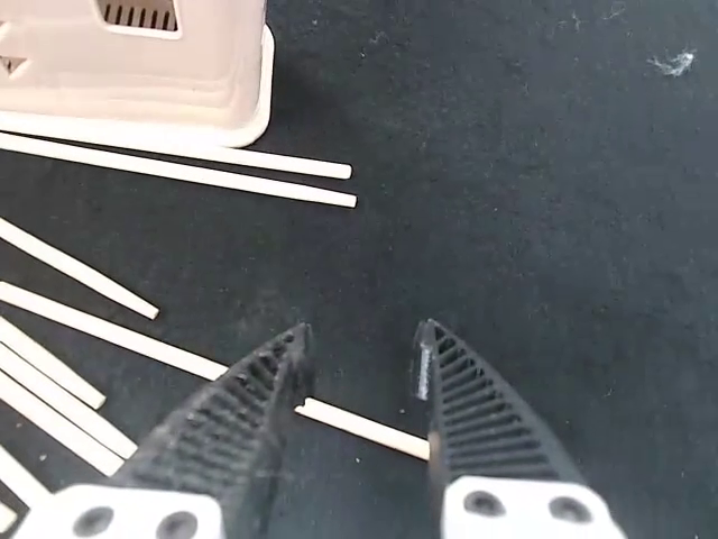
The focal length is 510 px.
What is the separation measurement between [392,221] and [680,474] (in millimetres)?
145

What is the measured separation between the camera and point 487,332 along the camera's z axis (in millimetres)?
200

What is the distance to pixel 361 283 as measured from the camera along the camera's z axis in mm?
201

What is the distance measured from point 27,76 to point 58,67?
15mm

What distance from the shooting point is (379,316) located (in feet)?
0.646

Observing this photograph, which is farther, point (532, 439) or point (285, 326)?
point (285, 326)

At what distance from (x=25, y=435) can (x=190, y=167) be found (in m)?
0.111

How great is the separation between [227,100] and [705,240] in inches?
8.39

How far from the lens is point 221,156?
8.28 inches

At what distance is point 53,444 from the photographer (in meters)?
0.168

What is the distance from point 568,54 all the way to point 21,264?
25.9cm

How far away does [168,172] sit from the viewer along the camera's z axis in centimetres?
20.5

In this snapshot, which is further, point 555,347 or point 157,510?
point 555,347

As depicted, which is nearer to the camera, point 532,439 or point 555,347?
point 532,439

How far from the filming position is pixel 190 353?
7.22 inches

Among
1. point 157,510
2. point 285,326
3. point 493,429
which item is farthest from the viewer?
point 285,326

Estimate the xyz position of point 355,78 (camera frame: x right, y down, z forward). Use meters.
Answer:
(0.001, -0.084, 0.233)

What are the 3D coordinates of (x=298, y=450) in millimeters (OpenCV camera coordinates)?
(-19, 65, 177)

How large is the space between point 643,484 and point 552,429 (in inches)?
1.51

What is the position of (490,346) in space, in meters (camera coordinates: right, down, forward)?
(0.054, 0.033, 0.199)

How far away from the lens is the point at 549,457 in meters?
0.088

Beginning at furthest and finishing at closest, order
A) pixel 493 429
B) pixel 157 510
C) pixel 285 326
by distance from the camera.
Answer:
1. pixel 285 326
2. pixel 493 429
3. pixel 157 510

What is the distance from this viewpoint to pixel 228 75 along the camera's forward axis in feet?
0.580
